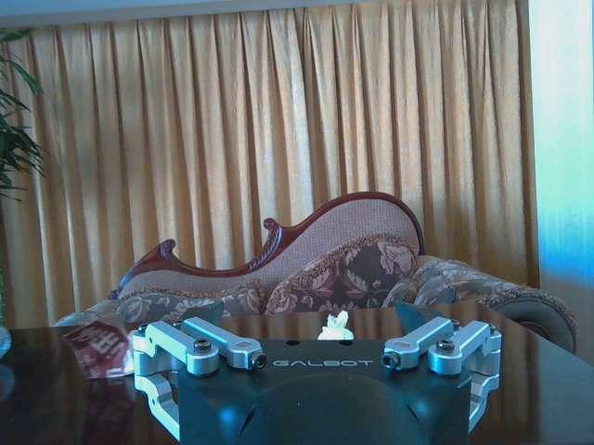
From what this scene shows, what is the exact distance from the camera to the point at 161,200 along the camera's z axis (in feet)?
8.210

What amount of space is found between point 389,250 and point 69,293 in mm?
2210

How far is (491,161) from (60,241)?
3.034 metres

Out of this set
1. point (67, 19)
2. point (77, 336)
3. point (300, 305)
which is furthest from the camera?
point (67, 19)

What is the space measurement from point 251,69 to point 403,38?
41.59 inches

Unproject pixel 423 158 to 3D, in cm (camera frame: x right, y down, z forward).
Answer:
(89.8, -45.4, 249.4)

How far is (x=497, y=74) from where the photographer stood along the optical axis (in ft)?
8.103

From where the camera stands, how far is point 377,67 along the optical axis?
8.117 feet

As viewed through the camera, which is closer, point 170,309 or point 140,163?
point 170,309

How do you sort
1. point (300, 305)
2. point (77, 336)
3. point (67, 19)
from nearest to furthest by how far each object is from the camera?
point (77, 336) → point (300, 305) → point (67, 19)

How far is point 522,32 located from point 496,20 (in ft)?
0.618

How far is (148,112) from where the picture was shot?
8.103ft

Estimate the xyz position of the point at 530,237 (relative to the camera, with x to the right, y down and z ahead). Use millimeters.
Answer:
(1624, 89, 2470)

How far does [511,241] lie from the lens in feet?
8.186

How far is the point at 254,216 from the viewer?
98.40 inches

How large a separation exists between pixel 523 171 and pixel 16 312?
3651 millimetres

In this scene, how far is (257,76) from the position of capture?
2443 mm

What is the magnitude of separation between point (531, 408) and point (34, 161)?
2939 millimetres

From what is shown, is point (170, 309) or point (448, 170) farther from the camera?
point (448, 170)

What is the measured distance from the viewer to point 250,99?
245.5cm

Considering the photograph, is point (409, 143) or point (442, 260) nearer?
point (442, 260)

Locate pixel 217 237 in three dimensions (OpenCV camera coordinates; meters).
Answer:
(-0.519, 0.089, 2.507)

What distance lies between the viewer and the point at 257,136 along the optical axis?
8.076ft
